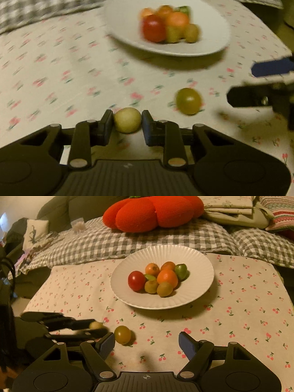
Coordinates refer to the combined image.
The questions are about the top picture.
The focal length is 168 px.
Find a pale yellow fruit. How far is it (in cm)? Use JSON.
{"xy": [128, 119], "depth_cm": 13.9}
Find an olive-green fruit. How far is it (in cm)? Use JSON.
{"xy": [188, 101], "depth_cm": 16.5}
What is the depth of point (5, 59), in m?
0.227
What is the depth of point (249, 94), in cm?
10.6
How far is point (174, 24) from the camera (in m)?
0.243
